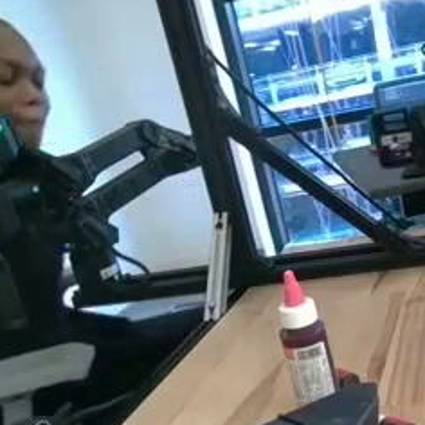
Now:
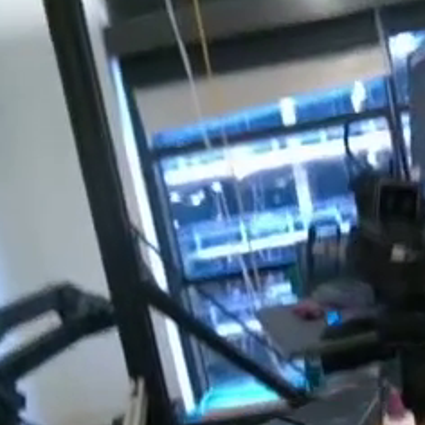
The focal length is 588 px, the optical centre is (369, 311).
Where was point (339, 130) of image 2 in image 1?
out of view
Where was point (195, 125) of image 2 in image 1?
out of view
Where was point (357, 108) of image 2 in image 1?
out of view
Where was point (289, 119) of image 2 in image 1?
out of view
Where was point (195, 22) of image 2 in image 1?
out of view
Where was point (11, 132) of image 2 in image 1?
out of view
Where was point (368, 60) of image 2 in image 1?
out of view
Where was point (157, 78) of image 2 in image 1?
out of view
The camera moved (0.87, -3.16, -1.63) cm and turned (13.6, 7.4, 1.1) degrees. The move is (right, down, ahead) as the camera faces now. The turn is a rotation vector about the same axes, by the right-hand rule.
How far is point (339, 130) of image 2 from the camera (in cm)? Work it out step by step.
Same point in image 1: out of view, so can't triangulate
Depth ≈ 338.5 cm
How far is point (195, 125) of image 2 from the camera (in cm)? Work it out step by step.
Same point in image 1: out of view, so can't triangulate
Depth ≈ 341.5 cm
